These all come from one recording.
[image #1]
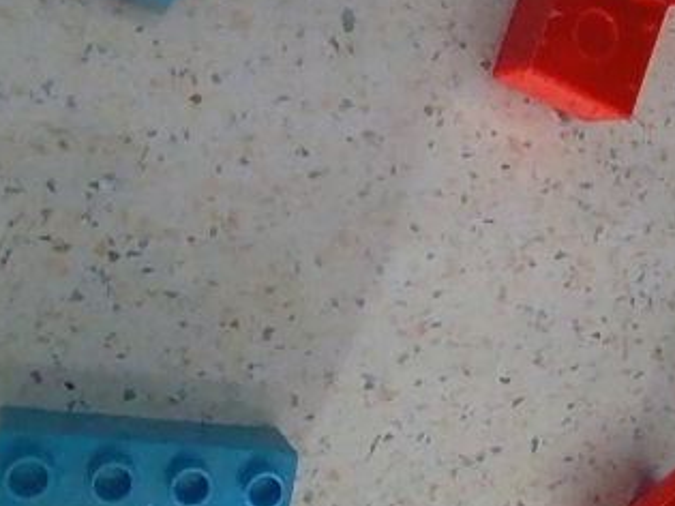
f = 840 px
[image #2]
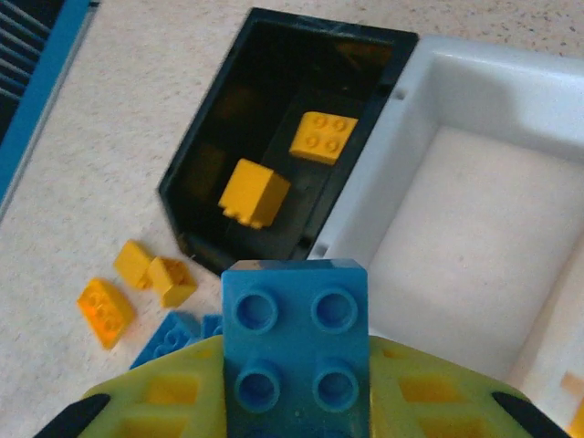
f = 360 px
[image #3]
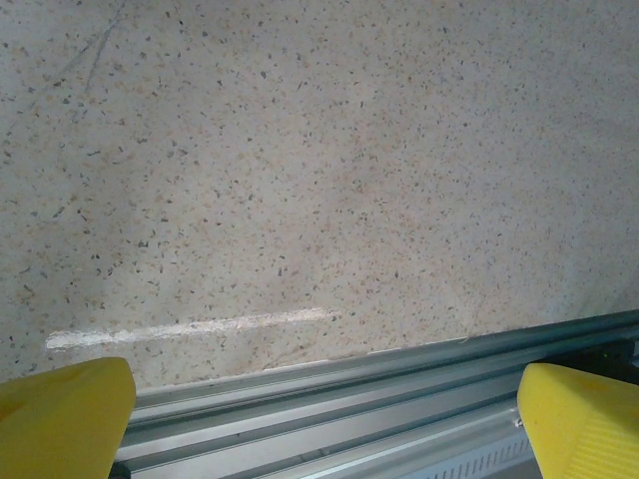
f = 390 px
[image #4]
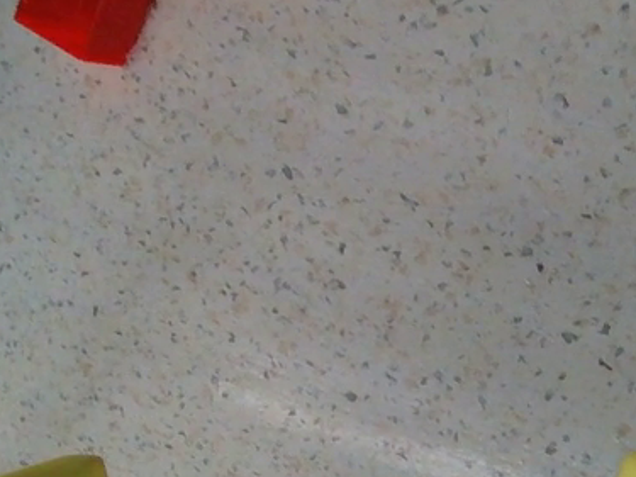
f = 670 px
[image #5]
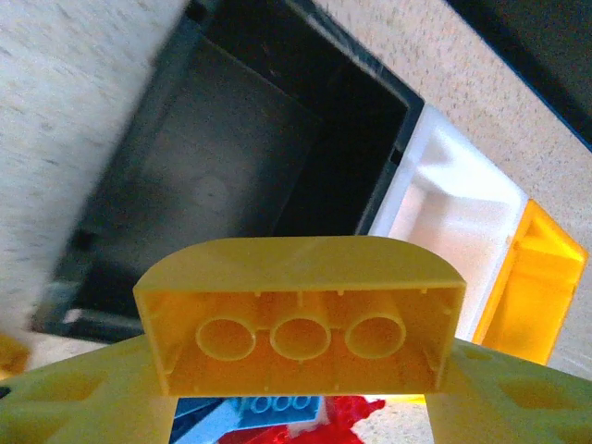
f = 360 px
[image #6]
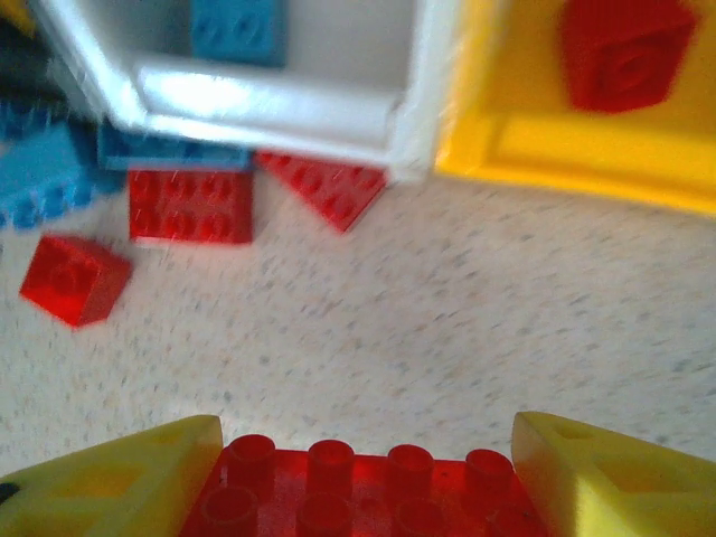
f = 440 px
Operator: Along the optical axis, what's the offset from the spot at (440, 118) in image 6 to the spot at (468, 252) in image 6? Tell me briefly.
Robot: I'd say 5.2cm.
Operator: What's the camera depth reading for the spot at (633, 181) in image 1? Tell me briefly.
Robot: 23.1cm or so.
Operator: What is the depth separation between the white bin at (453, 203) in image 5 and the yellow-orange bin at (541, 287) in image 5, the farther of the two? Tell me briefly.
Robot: By about 4.3cm.
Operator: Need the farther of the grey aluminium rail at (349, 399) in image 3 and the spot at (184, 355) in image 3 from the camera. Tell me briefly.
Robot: The grey aluminium rail at (349, 399) in image 3 is farther.
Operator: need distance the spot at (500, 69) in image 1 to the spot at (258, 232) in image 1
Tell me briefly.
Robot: 7.3cm
